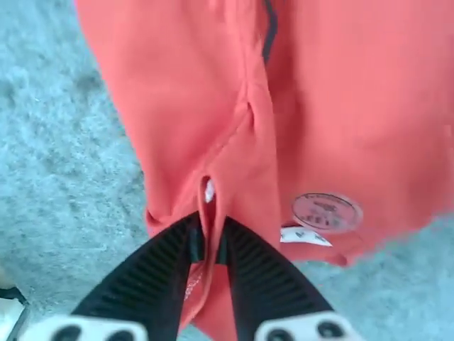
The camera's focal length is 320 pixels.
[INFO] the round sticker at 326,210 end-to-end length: 3.8 centimetres.
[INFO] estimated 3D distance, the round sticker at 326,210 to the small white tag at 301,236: 2.2 centimetres.
